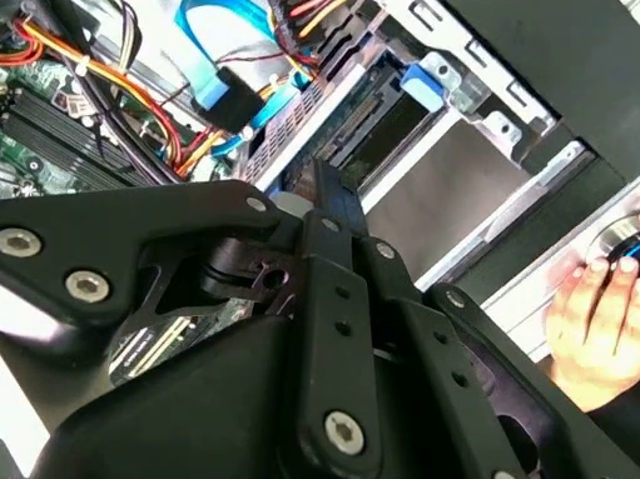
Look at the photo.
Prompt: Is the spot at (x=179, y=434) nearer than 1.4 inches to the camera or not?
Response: No.

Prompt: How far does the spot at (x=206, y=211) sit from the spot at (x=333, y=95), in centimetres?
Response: 10.9 centimetres.

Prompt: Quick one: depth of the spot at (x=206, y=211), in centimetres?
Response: 10.0 centimetres.

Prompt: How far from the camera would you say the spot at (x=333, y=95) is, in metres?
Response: 0.193 metres.

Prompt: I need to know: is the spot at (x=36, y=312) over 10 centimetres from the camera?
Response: No.

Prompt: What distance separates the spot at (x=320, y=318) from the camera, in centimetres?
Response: 8.2 centimetres.

